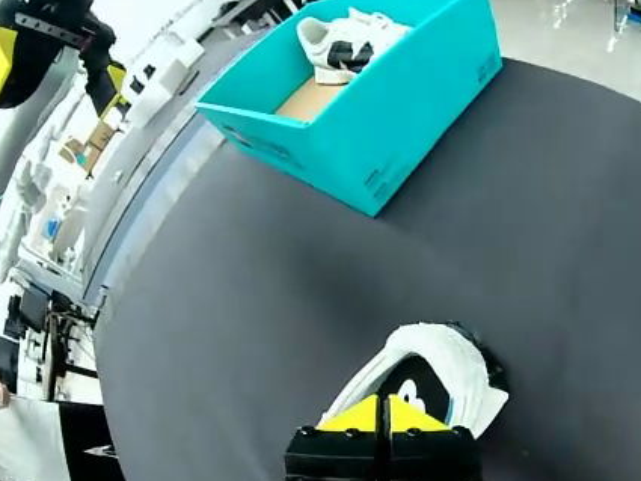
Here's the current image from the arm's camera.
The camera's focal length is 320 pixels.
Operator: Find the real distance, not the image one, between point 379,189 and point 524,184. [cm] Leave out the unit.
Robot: 14.7
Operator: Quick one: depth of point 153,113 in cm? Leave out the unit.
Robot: 153.3
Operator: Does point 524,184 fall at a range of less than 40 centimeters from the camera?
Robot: yes
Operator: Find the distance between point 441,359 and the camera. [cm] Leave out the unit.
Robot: 13.3
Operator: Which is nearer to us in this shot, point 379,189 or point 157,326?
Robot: point 379,189
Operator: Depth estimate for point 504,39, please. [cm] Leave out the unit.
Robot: 143.4
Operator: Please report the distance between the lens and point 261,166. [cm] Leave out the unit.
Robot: 51.4
